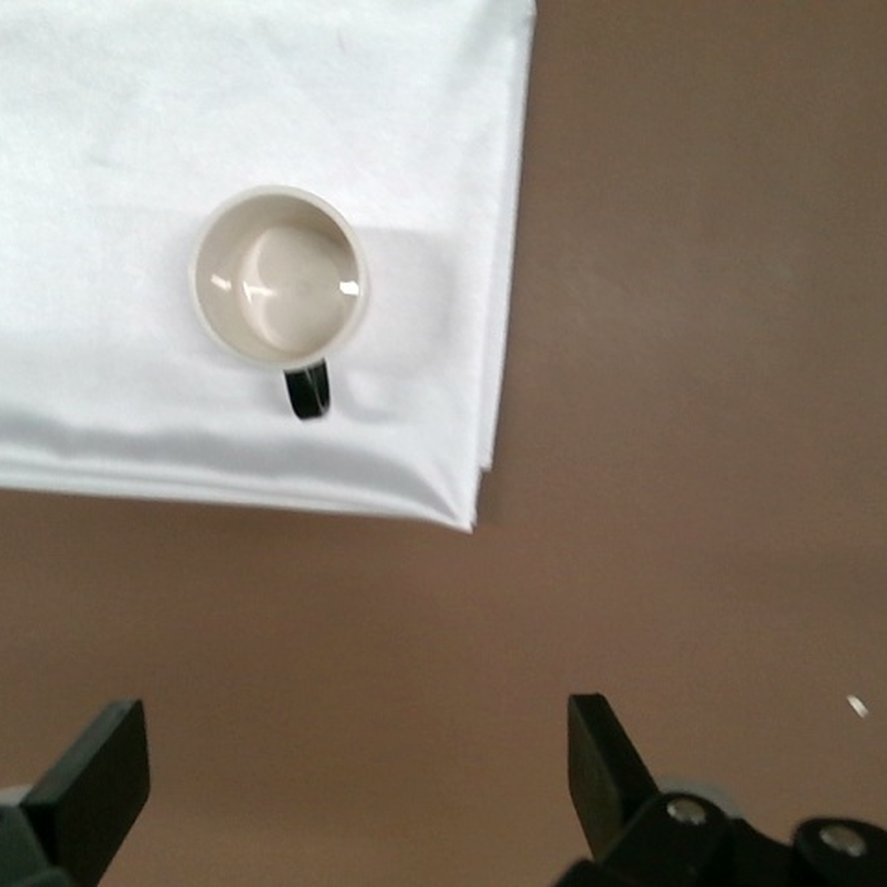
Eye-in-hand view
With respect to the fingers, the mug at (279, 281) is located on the left.
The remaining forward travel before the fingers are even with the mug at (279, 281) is 314 millimeters.
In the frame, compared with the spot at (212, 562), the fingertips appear lower.
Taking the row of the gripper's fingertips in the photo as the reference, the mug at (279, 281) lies above it.
